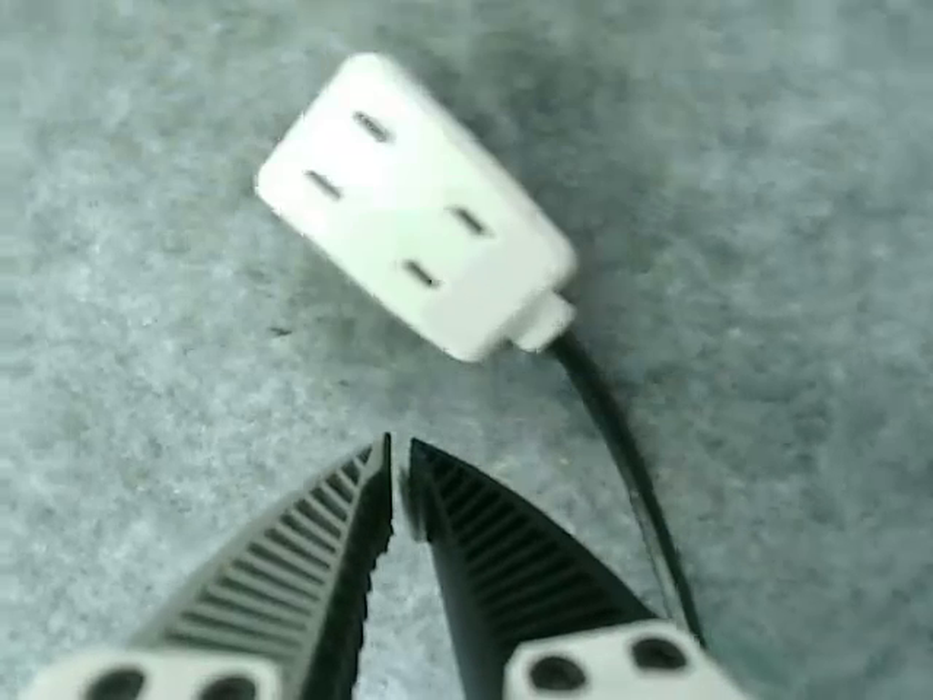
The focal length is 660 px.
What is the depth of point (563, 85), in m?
0.12
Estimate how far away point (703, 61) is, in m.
0.12
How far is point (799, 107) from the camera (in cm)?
11.7
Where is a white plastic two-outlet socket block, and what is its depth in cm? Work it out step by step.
Pixel: (376, 175)
Edges: (304, 111), (559, 331)
Size in the image = √((559 − 304)² + (331 − 111)²) = 337 px
Physical size ≈ 5.8 cm
Depth = focal length × physical size / size in the image = 660 × 5.8 / 337 = 11.4 cm
